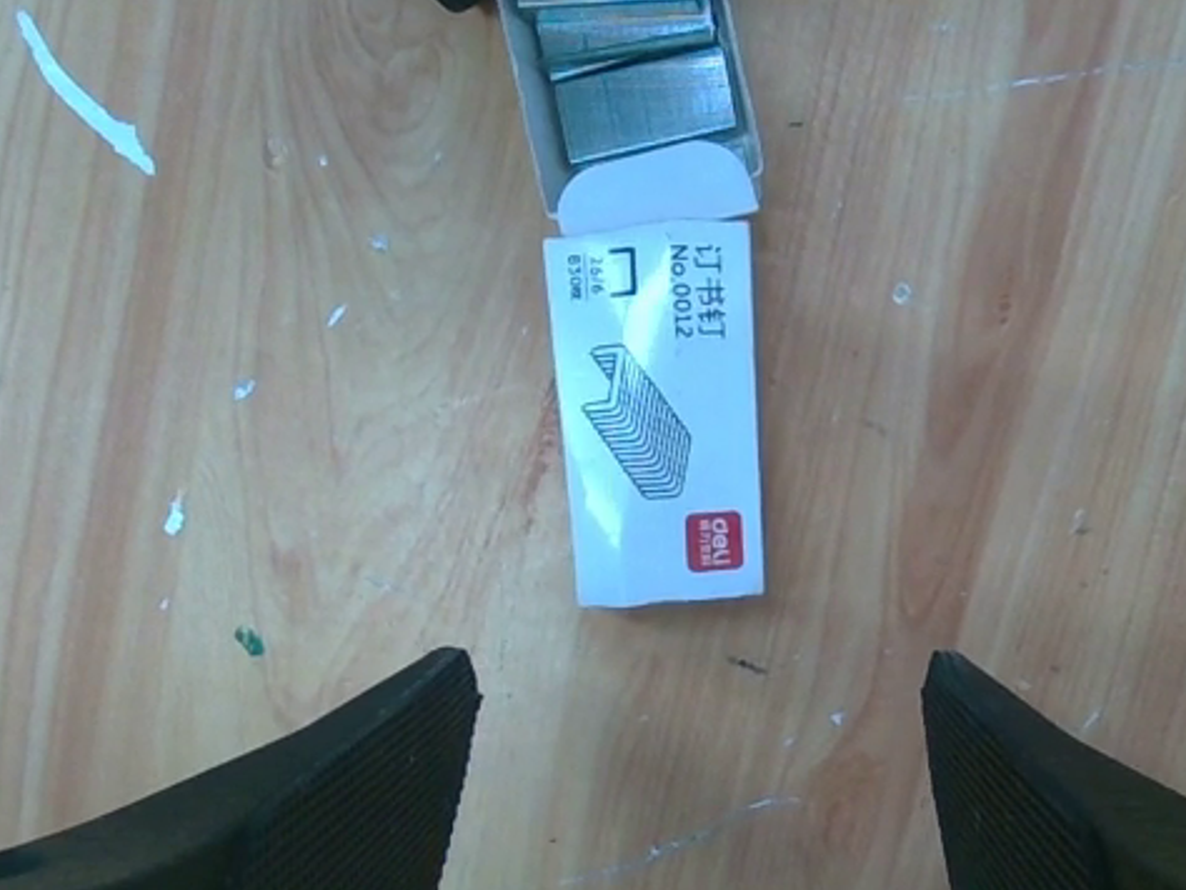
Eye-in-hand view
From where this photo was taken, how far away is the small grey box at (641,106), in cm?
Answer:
Roughly 15.6 cm
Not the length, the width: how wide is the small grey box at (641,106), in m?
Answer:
Roughly 0.013 m
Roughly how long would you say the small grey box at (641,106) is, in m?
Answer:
Roughly 0.026 m
